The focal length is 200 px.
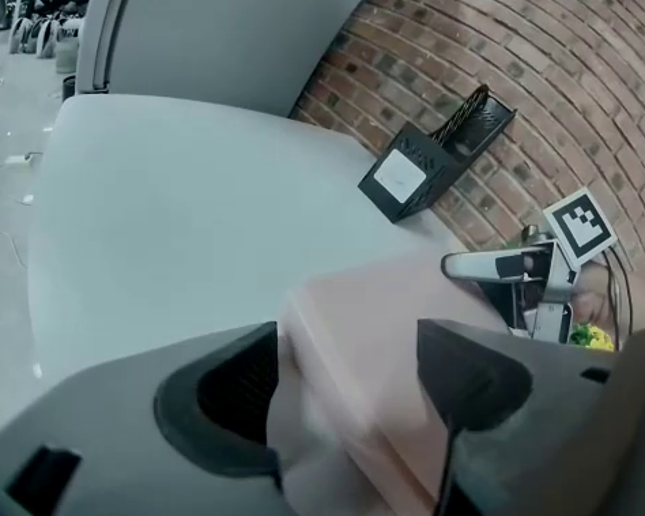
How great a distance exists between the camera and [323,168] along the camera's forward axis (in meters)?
0.291

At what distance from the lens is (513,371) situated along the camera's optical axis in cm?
3.7

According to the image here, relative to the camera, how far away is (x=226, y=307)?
12.2cm

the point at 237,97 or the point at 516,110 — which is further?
the point at 237,97

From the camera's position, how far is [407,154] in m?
0.240

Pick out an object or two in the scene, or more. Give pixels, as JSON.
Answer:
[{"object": "folder", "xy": [353, 335]}]

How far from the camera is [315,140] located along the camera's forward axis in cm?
34.2

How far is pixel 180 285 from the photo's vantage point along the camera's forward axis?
113mm

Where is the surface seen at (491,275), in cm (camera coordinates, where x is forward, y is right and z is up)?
(16.3, 16.3, -2.3)

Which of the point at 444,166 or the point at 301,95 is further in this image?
the point at 301,95

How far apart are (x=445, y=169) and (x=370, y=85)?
41.3cm

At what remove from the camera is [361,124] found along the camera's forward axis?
1.620ft

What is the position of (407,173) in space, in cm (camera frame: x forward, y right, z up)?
(25.0, 11.7, 11.5)

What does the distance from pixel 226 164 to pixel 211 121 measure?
0.091 metres

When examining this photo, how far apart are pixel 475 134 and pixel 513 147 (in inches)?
3.75

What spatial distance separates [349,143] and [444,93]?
271 mm

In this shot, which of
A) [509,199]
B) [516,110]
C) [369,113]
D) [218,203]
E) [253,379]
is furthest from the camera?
[369,113]

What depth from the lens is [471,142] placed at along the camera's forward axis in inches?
13.70
